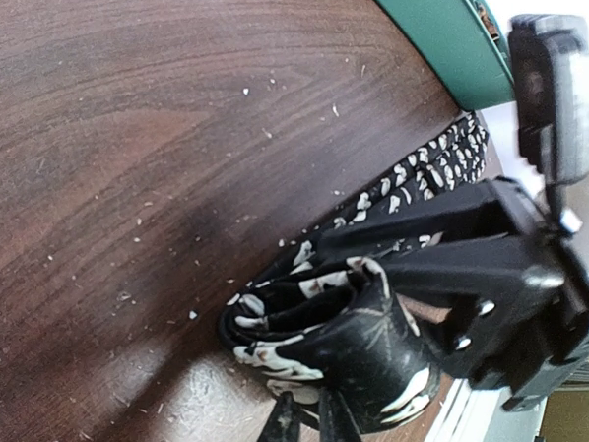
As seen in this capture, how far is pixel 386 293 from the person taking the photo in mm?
85

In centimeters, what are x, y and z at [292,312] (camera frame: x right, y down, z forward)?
(-0.1, 2.8, 10.0)

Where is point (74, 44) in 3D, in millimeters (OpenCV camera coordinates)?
(-91, -73, 104)

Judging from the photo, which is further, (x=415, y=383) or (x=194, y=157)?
(x=194, y=157)

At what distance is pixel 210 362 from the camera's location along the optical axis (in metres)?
0.121

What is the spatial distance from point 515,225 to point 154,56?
0.167 m

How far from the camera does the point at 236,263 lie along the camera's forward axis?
13.8cm

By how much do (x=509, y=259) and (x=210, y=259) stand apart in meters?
0.112

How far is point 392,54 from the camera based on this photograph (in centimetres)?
27.8

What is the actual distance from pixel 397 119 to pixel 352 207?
0.112 meters

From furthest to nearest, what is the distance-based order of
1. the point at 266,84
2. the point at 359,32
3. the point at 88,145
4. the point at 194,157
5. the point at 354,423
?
the point at 359,32 → the point at 266,84 → the point at 194,157 → the point at 88,145 → the point at 354,423

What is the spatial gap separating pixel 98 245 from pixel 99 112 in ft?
0.168

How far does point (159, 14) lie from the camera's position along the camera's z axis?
0.131 metres

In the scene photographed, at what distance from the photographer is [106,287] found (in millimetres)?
102

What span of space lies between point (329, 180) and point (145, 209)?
0.341 ft

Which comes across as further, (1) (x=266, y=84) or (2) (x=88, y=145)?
(1) (x=266, y=84)

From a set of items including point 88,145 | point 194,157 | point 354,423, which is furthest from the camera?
point 194,157

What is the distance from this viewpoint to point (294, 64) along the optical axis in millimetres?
186

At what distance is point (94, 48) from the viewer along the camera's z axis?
10.9 cm

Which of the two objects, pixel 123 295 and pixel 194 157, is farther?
pixel 194 157

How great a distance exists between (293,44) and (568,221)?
0.178m

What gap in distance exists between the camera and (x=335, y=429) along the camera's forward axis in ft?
0.219

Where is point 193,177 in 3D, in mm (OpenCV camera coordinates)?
(-42, -18, 132)
